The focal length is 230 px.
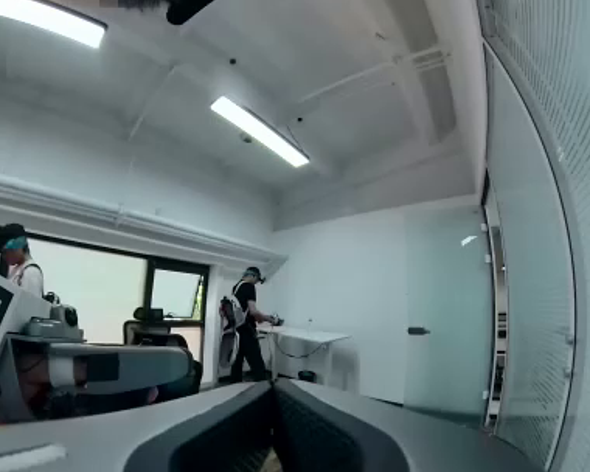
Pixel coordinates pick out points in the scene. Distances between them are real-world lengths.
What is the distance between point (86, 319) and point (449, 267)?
13.513 feet

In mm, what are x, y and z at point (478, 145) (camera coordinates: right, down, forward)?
(1486, -770, 1642)

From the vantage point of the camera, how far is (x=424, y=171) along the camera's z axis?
9.260 ft

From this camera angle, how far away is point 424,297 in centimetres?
235.9

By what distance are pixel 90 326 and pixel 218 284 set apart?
1.796 m

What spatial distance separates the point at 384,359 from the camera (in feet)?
8.082

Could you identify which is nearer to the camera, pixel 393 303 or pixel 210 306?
pixel 393 303

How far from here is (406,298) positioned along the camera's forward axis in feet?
8.245

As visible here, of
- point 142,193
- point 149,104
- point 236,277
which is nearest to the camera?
point 149,104

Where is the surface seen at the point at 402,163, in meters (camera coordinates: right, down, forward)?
(1.436, -0.982, 3.020)

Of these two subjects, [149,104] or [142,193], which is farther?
[142,193]

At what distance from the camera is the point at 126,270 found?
99.09 inches

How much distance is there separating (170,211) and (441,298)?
3.281m

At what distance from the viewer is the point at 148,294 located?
2.652 m

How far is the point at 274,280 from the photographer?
151.99 inches

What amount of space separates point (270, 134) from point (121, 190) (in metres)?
1.750

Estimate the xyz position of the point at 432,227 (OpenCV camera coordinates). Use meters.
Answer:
(1.555, -0.125, 2.509)

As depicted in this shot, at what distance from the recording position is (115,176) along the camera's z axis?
2.222 metres

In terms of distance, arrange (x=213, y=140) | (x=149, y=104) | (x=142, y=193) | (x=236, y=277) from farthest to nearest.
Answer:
(x=236, y=277) > (x=213, y=140) > (x=142, y=193) > (x=149, y=104)

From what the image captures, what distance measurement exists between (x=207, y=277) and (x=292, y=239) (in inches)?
58.16

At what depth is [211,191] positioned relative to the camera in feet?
10.601

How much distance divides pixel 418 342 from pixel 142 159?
379.3 centimetres

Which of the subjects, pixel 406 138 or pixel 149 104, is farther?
pixel 406 138
